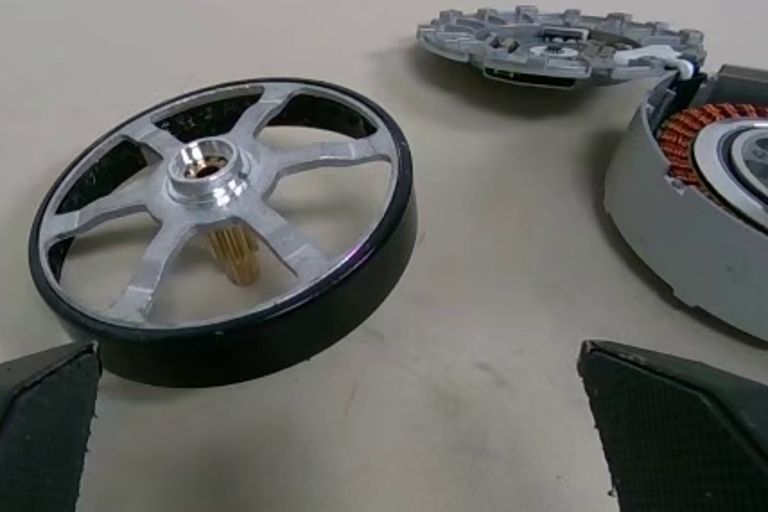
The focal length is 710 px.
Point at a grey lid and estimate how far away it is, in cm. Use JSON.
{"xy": [528, 35], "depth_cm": 23.2}
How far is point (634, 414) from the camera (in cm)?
8.8
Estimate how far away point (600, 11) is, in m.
0.259
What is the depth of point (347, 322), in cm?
13.5
